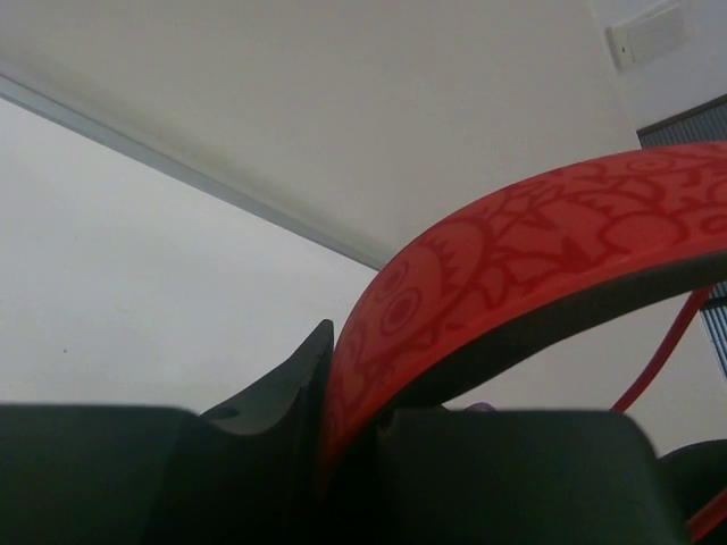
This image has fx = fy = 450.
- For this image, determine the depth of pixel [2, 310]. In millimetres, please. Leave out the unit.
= 438
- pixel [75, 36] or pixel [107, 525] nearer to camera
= pixel [107, 525]
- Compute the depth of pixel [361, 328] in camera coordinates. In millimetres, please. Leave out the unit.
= 85
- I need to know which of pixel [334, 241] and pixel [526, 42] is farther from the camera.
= pixel [334, 241]
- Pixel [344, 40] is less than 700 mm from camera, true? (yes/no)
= Yes
